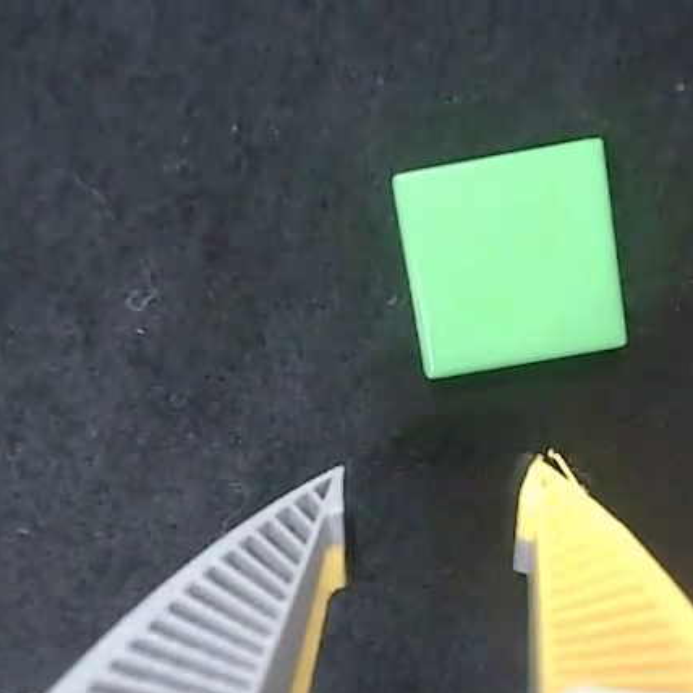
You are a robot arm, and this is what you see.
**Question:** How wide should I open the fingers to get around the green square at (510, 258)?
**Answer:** roughly 0.035 m

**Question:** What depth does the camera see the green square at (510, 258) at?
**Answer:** I'd estimate 0.123 m.

